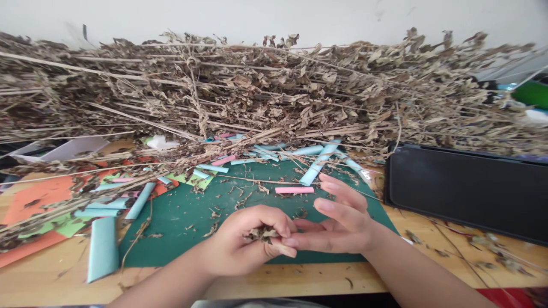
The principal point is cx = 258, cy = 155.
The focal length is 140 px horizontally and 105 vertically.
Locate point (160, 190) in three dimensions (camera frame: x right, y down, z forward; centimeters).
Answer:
(-20.5, 9.7, 28.4)

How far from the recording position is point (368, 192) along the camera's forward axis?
10.57 inches

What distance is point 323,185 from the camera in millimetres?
121

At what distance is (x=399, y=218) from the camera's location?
0.781 feet

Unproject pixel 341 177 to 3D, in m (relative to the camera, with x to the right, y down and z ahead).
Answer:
(0.179, 0.064, 0.292)

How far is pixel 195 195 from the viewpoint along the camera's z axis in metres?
0.273

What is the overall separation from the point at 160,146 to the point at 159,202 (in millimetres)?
177

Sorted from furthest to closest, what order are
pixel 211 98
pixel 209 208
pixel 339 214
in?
1. pixel 211 98
2. pixel 209 208
3. pixel 339 214

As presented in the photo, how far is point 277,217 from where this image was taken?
111 millimetres

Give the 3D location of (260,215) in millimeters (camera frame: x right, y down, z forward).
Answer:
(1, 66, 113)

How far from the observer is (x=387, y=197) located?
25.2cm

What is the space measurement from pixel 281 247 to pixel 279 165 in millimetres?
222

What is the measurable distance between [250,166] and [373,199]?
0.257 meters

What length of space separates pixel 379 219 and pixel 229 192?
10.85 inches

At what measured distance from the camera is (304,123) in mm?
273

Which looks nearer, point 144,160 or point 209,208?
point 209,208

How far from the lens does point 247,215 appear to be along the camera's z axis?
11.6 cm

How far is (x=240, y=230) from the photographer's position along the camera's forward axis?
0.115 metres

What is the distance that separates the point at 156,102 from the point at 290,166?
0.337m

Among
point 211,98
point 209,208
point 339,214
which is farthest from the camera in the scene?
point 211,98

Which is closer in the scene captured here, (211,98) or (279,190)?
(279,190)

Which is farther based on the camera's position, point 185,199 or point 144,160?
point 144,160

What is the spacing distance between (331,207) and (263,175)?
206 millimetres
